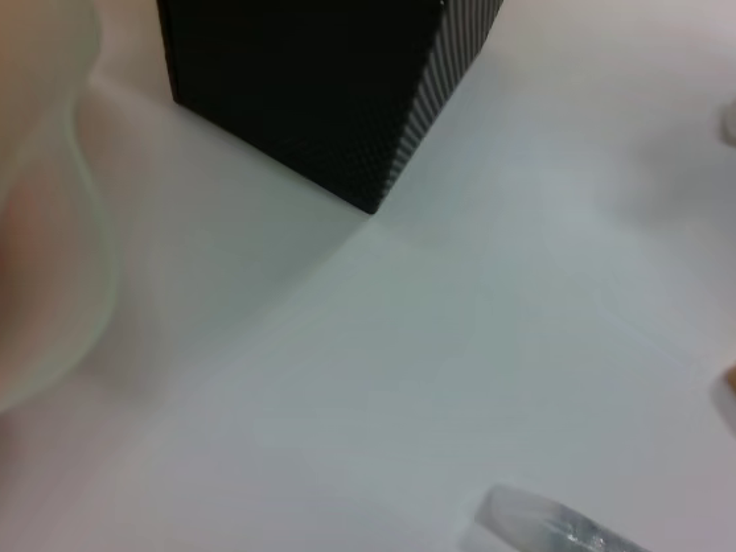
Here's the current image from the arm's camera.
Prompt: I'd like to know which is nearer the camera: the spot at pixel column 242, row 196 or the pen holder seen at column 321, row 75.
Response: The pen holder seen at column 321, row 75 sits closer.

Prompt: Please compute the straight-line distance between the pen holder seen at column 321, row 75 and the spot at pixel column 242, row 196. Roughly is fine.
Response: Best guess: 6 cm.

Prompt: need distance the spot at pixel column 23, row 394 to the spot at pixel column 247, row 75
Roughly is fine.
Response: 10 cm or so.

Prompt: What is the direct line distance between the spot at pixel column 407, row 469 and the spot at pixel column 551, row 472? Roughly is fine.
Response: I'd say 4 cm.

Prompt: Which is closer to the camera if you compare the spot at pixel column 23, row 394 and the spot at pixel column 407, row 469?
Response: The closer one is the spot at pixel column 23, row 394.

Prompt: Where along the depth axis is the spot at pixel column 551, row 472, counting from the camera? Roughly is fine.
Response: Somewhere near 22 cm.

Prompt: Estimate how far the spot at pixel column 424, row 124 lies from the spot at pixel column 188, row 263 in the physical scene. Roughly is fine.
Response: I'd say 8 cm.

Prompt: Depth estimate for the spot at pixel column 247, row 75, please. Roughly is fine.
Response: It's about 21 cm away.

